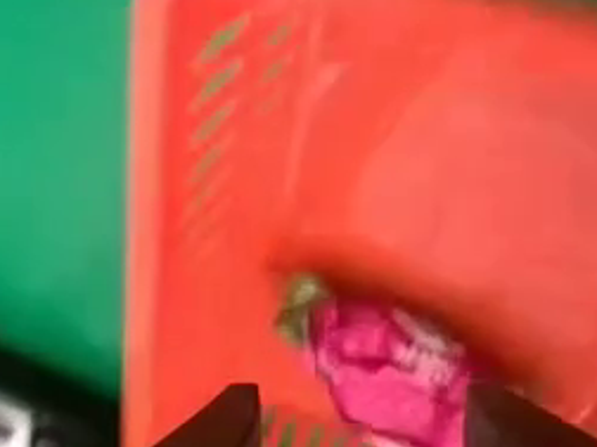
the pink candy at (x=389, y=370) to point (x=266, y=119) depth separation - 3.0 cm
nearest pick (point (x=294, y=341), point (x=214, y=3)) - point (x=214, y=3)
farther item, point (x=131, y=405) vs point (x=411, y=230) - point (x=411, y=230)
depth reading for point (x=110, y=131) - 18.6 cm
